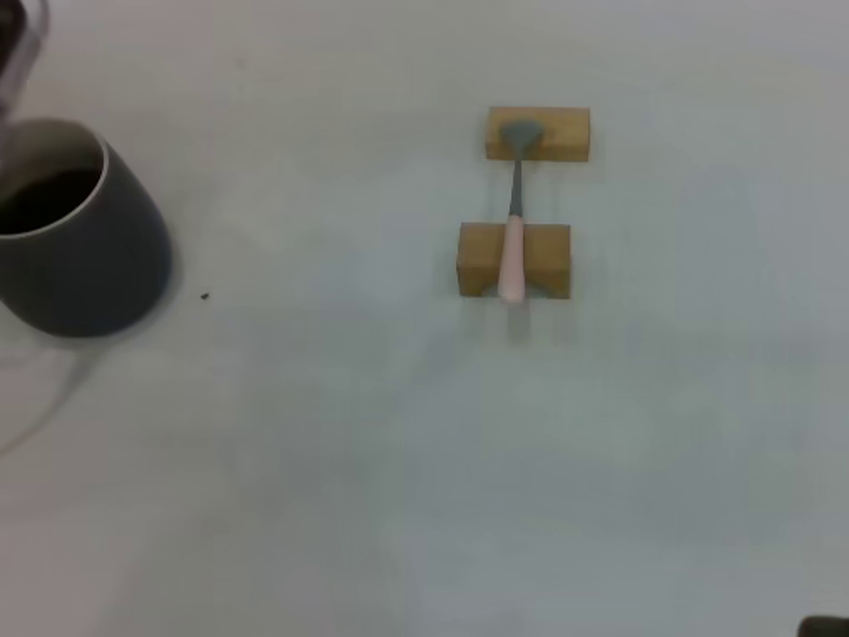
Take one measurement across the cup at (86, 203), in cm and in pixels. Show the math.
Physical size ~ 10.7 cm
Opposite edges: (86, 127), (86, 336)
Size in pixels = 336 - 127 = 209 px
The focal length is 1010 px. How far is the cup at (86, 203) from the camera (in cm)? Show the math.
Distance = focal length * physical size / size in pixels = 1010 * 10.7 / 209 = 51.7 cm
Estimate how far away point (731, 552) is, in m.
0.484
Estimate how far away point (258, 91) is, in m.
0.634
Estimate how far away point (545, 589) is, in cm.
47.7
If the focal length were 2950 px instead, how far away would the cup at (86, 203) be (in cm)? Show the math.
Distance = focal length * physical size / size in pixels = 2950 * 10.7 / 209 = 151.0 cm
